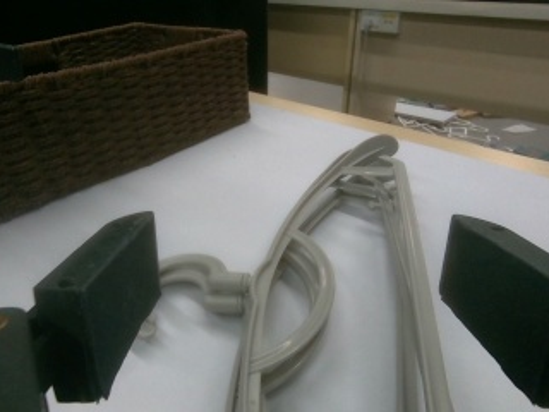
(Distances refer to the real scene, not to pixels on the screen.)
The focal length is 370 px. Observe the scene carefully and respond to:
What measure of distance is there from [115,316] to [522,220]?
1.223 feet

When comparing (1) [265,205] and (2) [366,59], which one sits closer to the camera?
(1) [265,205]

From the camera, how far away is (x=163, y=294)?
271mm

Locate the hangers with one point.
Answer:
[325,287]

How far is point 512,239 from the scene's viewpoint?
0.278 ft

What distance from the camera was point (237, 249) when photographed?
12.31 inches

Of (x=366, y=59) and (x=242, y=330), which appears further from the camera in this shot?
(x=366, y=59)

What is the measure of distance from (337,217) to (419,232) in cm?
7.3

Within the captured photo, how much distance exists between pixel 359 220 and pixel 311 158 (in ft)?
0.434

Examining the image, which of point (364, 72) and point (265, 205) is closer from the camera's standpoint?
point (265, 205)

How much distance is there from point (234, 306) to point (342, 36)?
182.4 cm

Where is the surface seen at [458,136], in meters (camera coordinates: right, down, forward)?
(1.060, -0.400, 2.166)

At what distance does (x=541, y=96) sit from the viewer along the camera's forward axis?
4.686ft

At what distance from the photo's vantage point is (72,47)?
1.859 feet

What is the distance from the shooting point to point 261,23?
4.697ft

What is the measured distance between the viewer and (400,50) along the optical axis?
5.442 ft

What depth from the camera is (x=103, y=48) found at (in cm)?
60.3

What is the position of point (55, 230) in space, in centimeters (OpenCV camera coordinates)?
(-20.0, 2.3, 33.4)
